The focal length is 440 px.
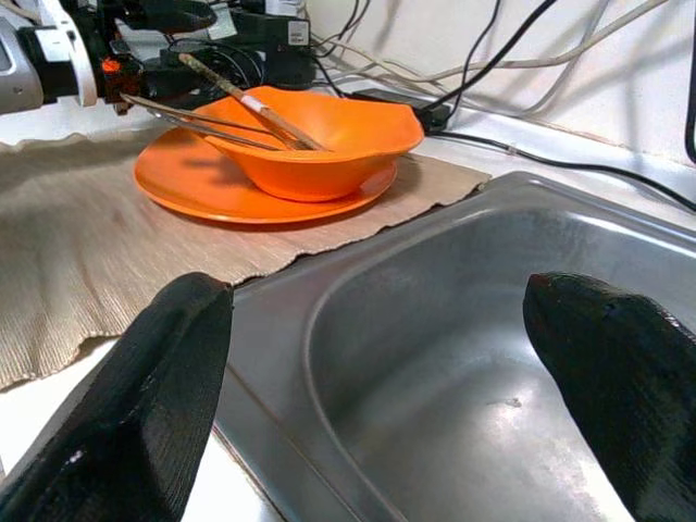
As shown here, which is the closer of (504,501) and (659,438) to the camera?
(659,438)

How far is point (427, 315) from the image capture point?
15.33 inches

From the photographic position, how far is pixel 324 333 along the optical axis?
10.18 inches

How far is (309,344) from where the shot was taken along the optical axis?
0.228 m

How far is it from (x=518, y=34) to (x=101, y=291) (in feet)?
1.393

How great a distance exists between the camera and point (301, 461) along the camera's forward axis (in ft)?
0.536

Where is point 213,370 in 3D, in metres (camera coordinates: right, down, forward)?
(-0.026, 0.022, 0.085)

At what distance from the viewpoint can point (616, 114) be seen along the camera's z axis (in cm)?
45.1

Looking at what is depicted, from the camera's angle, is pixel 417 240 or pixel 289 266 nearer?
pixel 289 266

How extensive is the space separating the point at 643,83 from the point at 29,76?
53.3 cm

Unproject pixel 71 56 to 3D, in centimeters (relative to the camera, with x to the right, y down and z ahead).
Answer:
(-20.2, -14.9, 31.4)

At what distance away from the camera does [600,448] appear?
0.078 metres

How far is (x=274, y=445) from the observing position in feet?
0.551

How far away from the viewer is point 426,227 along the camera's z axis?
346 mm

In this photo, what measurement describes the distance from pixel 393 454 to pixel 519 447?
0.114 metres

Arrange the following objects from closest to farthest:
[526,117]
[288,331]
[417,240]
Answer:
1. [288,331]
2. [417,240]
3. [526,117]

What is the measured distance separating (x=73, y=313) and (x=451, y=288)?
0.295 meters

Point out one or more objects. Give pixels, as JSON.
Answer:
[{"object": "bowl", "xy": [327, 143]}]
